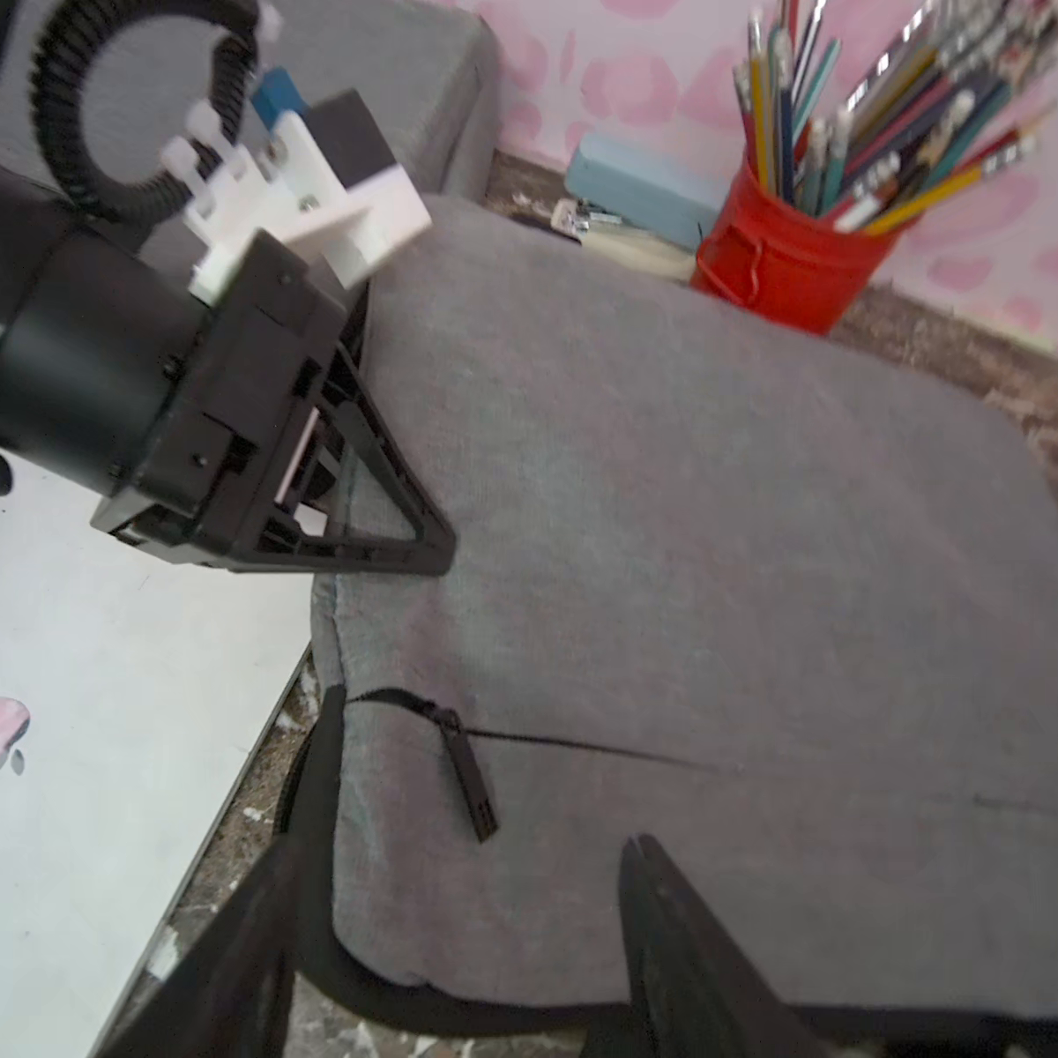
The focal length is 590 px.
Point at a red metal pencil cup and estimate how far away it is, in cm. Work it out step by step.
Position in the image: (773, 262)
Edge pixels: (715, 225), (865, 286)
Apparent span = √((865 − 715)² + (286 − 225)²) = 162 px
Actual span ≈ 8.5 cm
Depth = focal length × actual span / apparent span = 590 × 8.5 / 162 = 31.0 cm
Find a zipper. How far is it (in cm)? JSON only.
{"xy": [456, 736], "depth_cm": 18.3}
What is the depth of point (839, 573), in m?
0.262
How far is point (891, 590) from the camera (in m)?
0.266
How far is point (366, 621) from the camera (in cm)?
18.6
